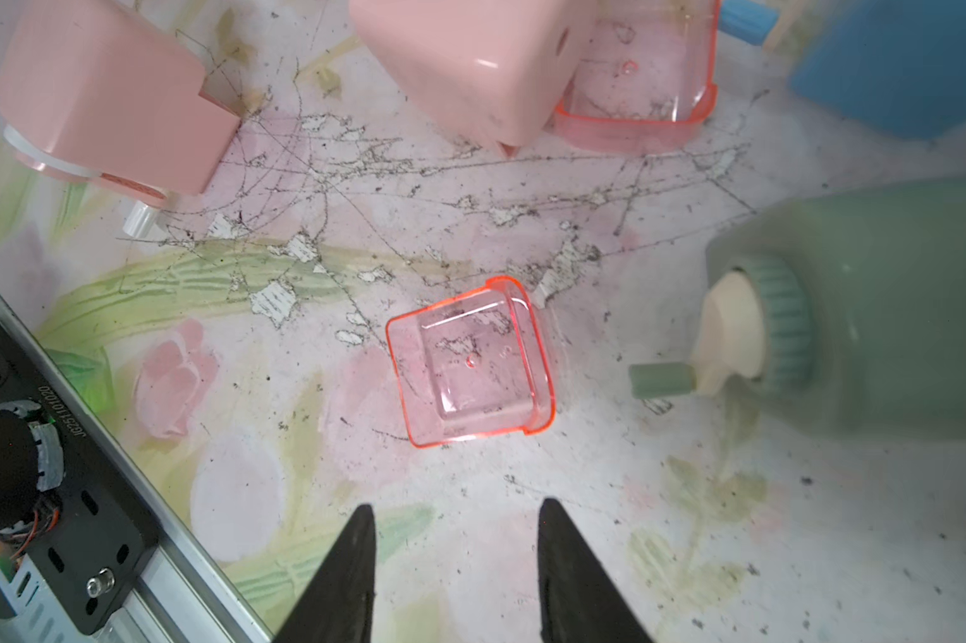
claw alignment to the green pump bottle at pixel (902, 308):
8.8 cm to the right and 4.7 cm up
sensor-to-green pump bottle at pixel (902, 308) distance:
8.3 cm
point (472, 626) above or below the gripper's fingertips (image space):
below
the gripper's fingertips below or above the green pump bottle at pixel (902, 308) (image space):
below
